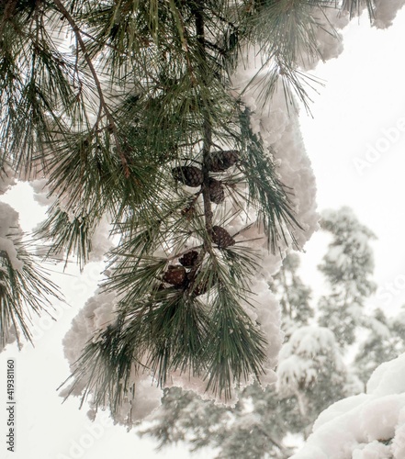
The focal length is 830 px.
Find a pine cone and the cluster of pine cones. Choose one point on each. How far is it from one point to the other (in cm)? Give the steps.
Pine cone: at (222, 160), depth ≈ 139.7 cm
Cluster of pine cones: at (218, 232), depth ≈ 138.7 cm
Offset in the image plane ≈ 12.3 cm
Depth offset = 139.7 - 138.7 = 1.0 cm
Distance = √(offset in the image plane² + depth offset²) = √(12.3² + 1.0²) = 12.3 cm
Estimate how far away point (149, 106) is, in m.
1.358
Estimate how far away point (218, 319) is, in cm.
134.3
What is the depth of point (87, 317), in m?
1.547
